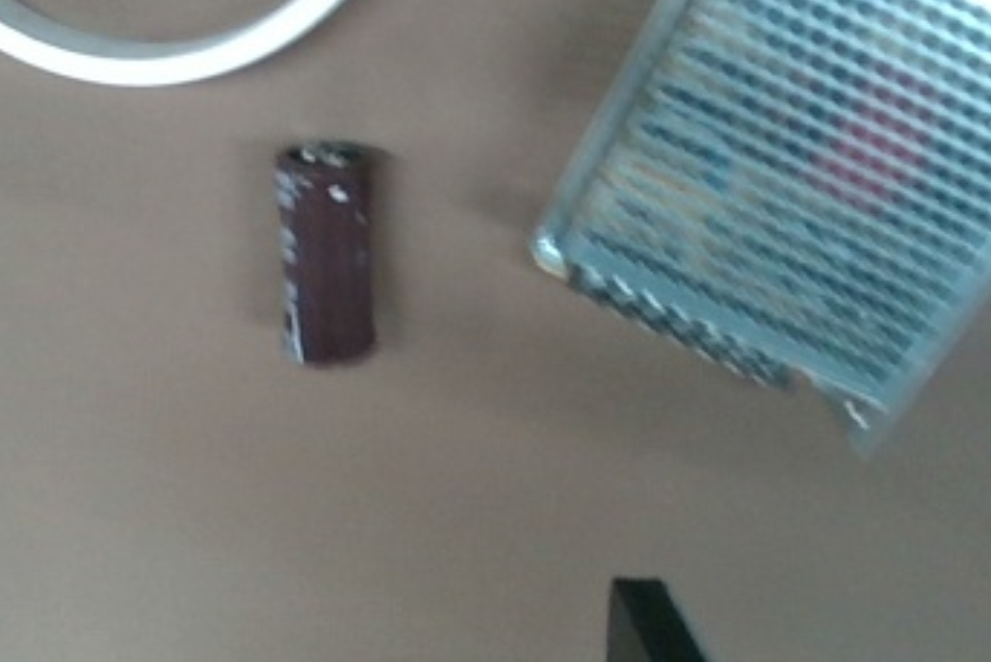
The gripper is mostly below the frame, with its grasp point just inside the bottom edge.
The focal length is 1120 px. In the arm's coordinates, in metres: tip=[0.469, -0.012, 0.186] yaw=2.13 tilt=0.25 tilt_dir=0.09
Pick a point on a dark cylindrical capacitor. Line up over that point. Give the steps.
Dark cylindrical capacitor: pixel (322, 180)
Going straight down, the gripper lands at: (383, 232)
Error right in the image ~ -0.015 m
Error up in the image ~ 0.021 m
Image right, in the arm's axes = (cos(yaw), sin(yaw)) = (cos(2.13), sin(2.13)) = (-0.531, 0.848)
Image up, in the arm's axes = (-sin(yaw), cos(yaw)) = (-0.848, -0.531)
Move = error right * image right + error up * image up = -0.015 * (-0.531, 0.848) + 0.021 * (-0.848, -0.531) = (-0.010, -0.024) m
Target = tip + move = (0.469, -0.012) + (-0.010, -0.024) = (0.459, -0.036) m
Length of the move = sqrt((-0.010)**2 + (-0.024)**2) = 0.026 m
Lined up to begin with (within 0.02 m)? 0.026 >= 0.02, so no
